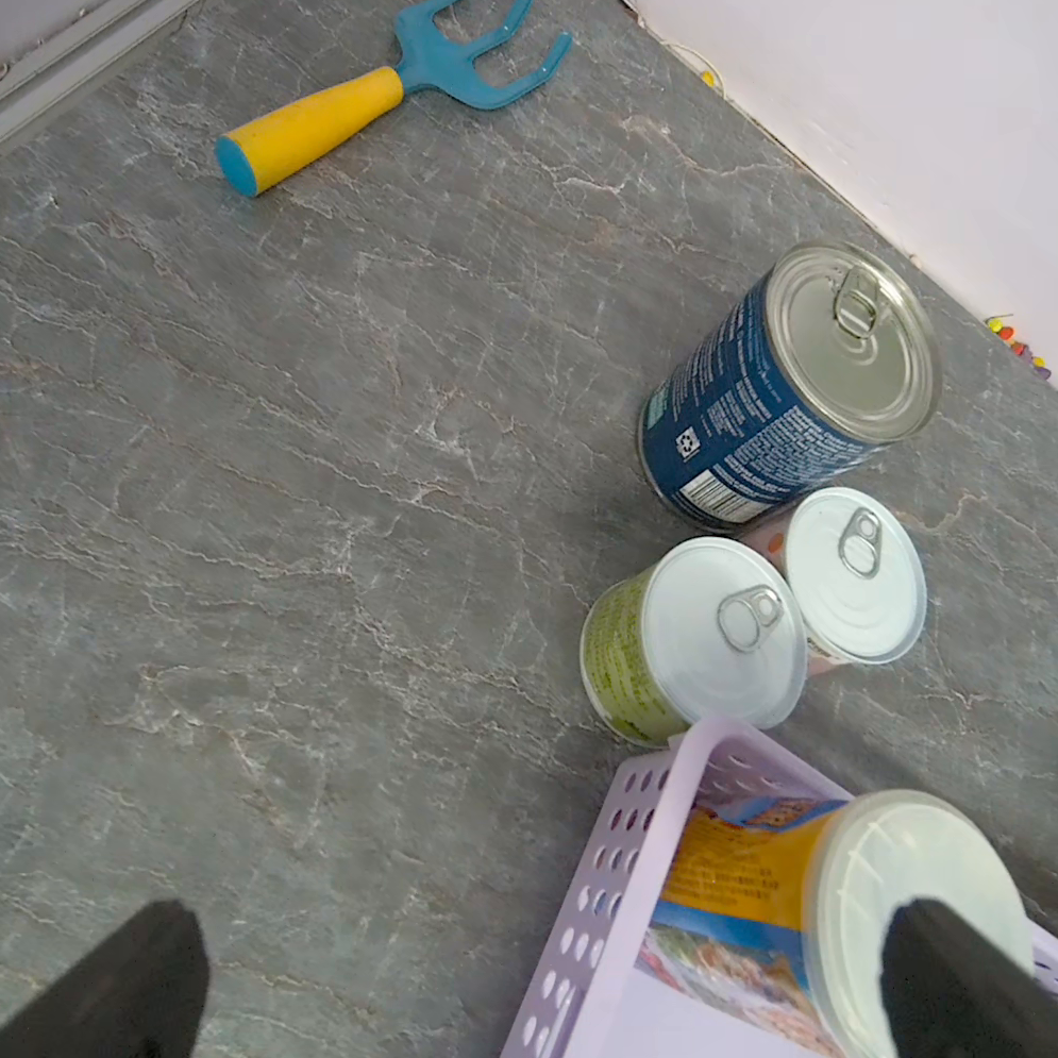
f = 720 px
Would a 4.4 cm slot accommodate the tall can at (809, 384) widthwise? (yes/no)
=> no
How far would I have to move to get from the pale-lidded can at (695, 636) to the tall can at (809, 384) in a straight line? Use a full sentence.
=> From the pale-lidded can at (695, 636) to the tall can at (809, 384) it is 10.0 cm.
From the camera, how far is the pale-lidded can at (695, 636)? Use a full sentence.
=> The z-distance from the camera to the pale-lidded can at (695, 636) is 27.9 cm.
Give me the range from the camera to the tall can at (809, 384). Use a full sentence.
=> In this image, the depth of the tall can at (809, 384) is roughly 27.2 cm.
